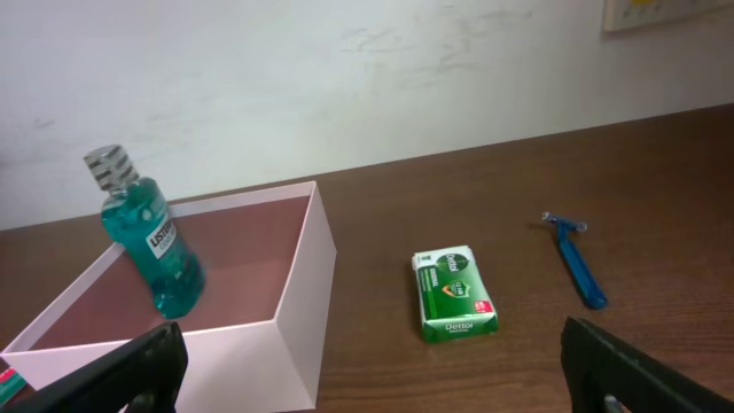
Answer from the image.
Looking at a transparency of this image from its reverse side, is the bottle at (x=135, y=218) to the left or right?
Right
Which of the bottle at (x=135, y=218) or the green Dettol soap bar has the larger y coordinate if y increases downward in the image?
The green Dettol soap bar
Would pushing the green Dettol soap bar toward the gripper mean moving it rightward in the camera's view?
No
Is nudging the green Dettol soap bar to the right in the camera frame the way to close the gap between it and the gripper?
No
